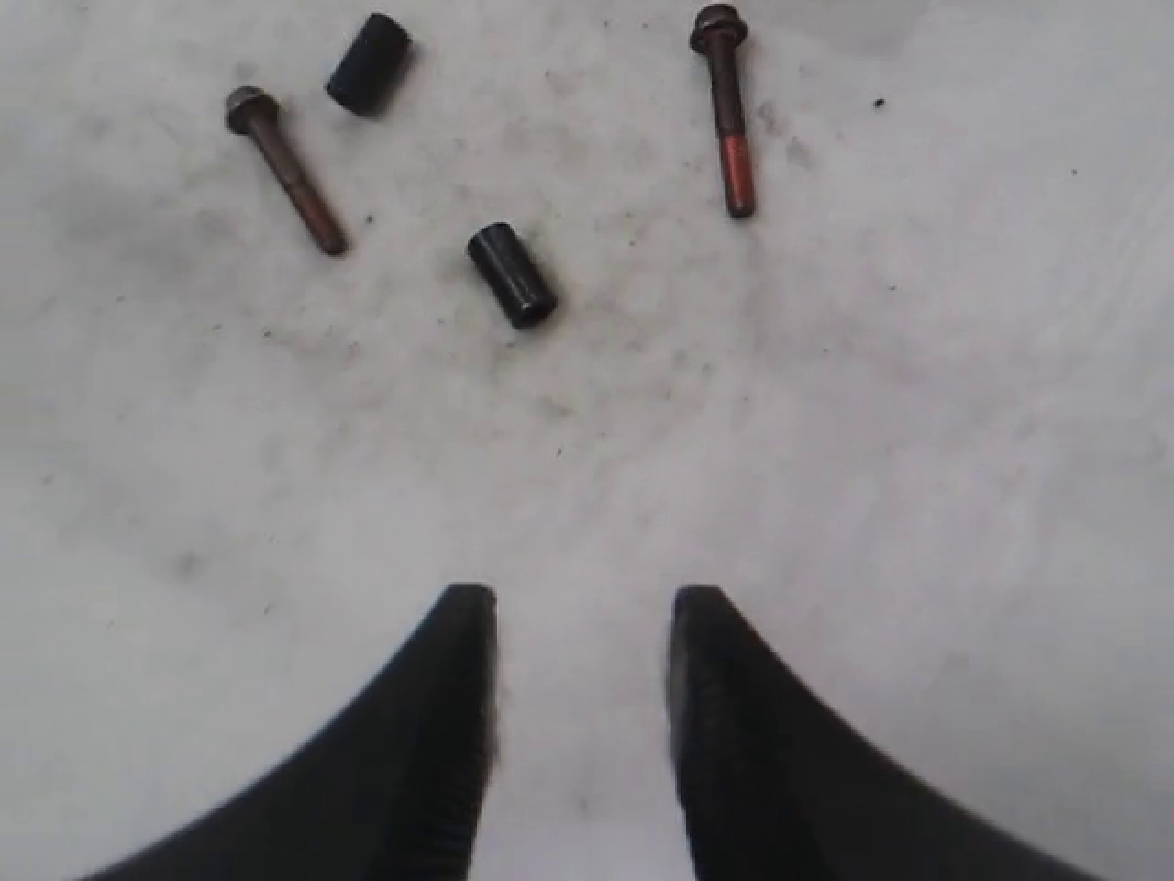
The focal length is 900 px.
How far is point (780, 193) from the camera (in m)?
0.308
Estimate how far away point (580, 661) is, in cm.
28.2
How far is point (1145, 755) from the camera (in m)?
0.249
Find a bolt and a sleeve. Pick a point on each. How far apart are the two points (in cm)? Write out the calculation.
Bolt: at (729, 111), depth ≈ 30.9 cm
Sleeve: at (510, 274), depth ≈ 30.2 cm
Offset in the image plane ≈ 9.3 cm
Depth offset = 30.9 - 30.2 = 0.7 cm
Straight-line distance = sqrt(offset in the image plane^2 + depth offset^2) = sqrt(9.3^2 + 0.7^2) = 9.3 cm
